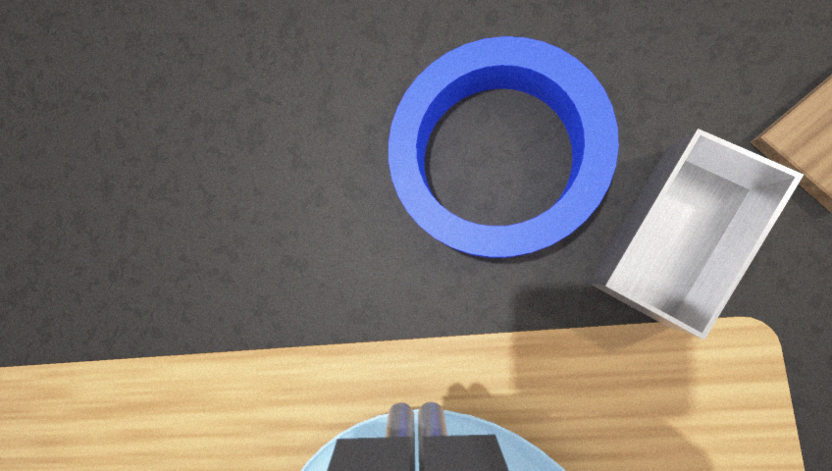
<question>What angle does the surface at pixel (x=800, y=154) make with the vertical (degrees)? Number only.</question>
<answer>90</answer>
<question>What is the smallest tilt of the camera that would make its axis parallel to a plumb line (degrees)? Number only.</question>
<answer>12</answer>
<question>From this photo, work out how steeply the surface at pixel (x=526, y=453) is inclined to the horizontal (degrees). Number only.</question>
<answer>30</answer>
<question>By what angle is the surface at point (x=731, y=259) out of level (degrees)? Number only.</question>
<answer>90</answer>
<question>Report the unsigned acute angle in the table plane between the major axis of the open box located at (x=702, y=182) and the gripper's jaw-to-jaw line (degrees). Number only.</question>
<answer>58</answer>
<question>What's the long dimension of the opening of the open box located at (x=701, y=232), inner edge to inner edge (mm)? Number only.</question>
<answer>70</answer>
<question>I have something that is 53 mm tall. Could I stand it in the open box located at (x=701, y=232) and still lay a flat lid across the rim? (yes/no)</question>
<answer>no</answer>
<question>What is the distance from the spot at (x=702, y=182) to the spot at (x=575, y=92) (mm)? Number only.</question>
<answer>74</answer>
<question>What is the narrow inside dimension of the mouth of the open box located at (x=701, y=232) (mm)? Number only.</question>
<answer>37</answer>
